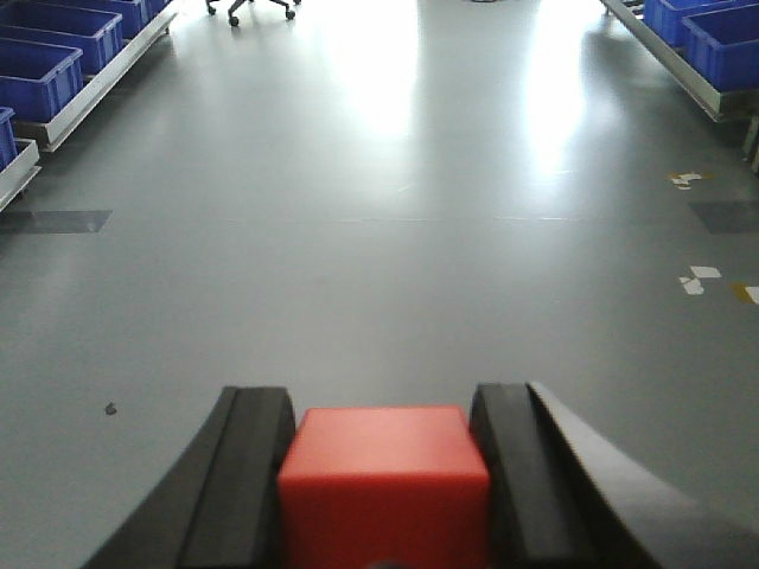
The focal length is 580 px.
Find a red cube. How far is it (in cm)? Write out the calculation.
Position in the image: (383, 483)
Opposite edges: (279, 487), (488, 487)
Size in pixels = 488 - 279 = 209 px
Actual size ≈ 3.3 cm
Depth = focal length × actual size / size in pixels = 580 × 3.3 / 209 = 9.2 cm
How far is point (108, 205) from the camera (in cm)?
203.8
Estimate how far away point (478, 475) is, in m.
0.09
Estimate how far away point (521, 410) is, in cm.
10.8
